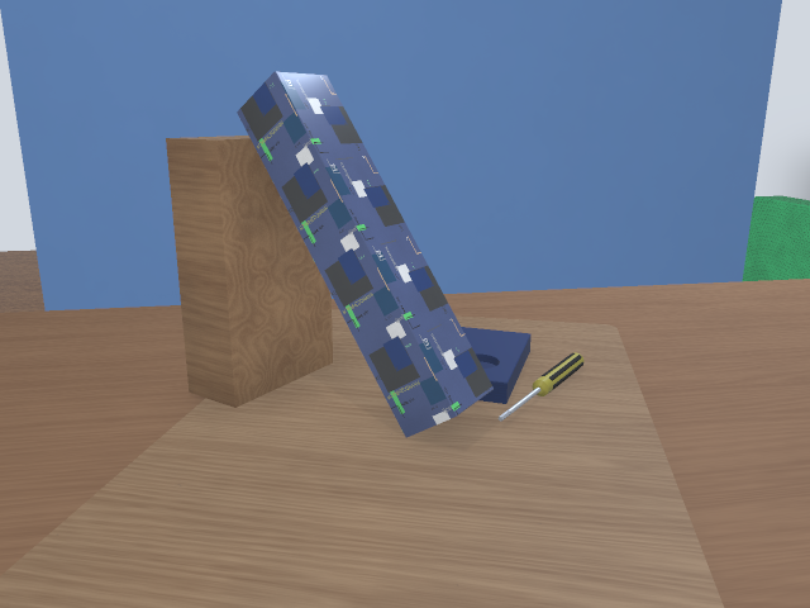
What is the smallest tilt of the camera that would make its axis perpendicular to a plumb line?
16°.

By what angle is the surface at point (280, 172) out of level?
90°.

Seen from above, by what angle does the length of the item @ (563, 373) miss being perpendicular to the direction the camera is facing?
55°.

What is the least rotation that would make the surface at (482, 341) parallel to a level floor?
0°.

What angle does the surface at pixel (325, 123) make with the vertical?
34°.

